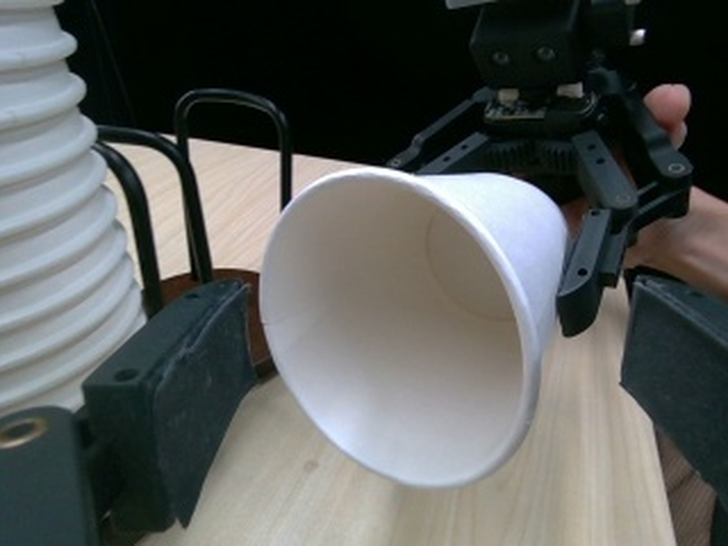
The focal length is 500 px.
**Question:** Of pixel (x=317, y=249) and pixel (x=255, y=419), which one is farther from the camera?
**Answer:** The farther one is pixel (x=255, y=419).

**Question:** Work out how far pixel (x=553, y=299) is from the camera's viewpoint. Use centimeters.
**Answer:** It's roughly 14.2cm from the lens.

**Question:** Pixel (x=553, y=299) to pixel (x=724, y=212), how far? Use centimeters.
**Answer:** Somewhere around 17.9cm.

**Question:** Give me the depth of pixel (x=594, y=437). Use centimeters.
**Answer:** About 23.3cm from the camera.

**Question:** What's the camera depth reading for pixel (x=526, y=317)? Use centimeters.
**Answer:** 10.4cm, roughly.

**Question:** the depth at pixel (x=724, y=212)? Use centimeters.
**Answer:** Approximately 25.0cm.

